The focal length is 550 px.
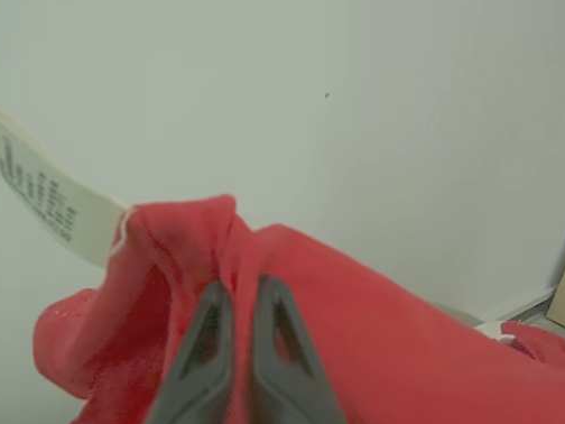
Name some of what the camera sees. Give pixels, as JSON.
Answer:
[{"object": "white label", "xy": [45, 191]}]

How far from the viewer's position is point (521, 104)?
937 millimetres

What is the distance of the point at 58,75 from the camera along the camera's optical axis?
41.9 cm

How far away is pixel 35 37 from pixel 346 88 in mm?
356

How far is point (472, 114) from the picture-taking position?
2.814ft

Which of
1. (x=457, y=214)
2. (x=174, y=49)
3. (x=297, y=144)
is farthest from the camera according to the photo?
(x=457, y=214)

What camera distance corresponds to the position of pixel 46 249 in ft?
1.484

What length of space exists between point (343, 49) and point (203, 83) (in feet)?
0.620

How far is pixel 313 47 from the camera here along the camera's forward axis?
1.953 feet

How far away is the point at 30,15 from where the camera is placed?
0.392 metres

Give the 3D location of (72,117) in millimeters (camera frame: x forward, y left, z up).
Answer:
(436, 169, 76)

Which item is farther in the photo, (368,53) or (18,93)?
(368,53)

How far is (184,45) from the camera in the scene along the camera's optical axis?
0.487 metres

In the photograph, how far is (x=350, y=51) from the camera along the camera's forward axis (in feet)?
2.082

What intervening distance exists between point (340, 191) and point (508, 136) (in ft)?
1.287

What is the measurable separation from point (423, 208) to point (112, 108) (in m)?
0.538

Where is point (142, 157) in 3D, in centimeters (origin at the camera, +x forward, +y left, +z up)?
(49.1, 12.6, 4.9)

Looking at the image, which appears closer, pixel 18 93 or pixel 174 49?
pixel 18 93
